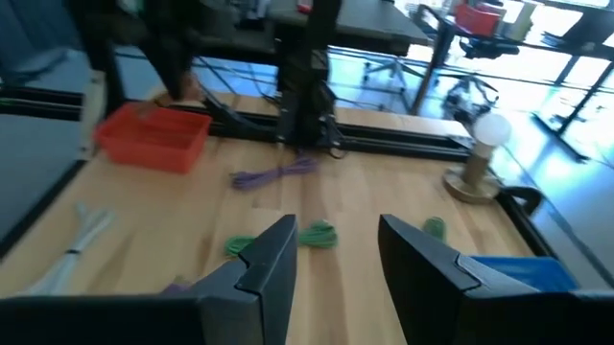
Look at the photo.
The lateral move that lines the hand up with the blue basket seen at (540, 272) is 29 centimeters to the right.
The blue basket seen at (540, 272) has a depth from the camera of 41 centimeters.
